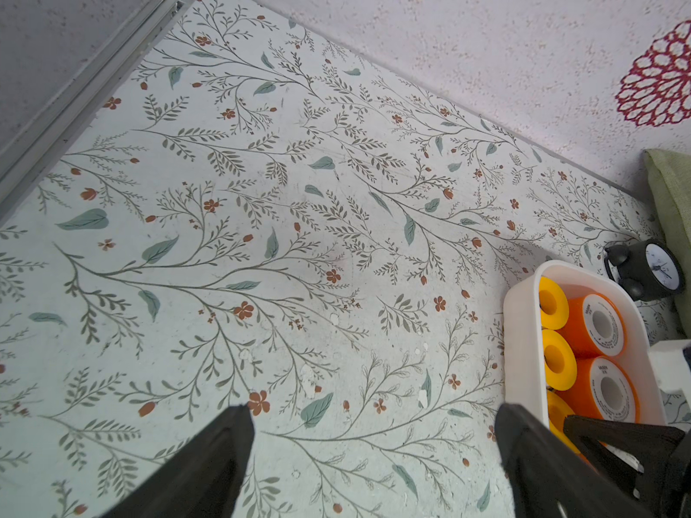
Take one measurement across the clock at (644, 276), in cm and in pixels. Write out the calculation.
Physical size ≈ 8.5 cm
Edges: (639, 242), (649, 300)
Apparent size = √((649 - 639)² + (300 - 242)²) = 59 px
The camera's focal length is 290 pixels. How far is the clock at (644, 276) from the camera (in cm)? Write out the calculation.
Distance from the camera = focal length · physical size / apparent size = 290 · 8.5 / 59 = 41.8 cm
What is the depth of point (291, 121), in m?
0.352
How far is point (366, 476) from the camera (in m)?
0.249
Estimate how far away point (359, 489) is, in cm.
24.4
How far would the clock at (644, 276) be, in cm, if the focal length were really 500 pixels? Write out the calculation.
Distance from the camera = focal length · physical size / apparent size = 500 · 8.5 / 59 = 72.0 cm
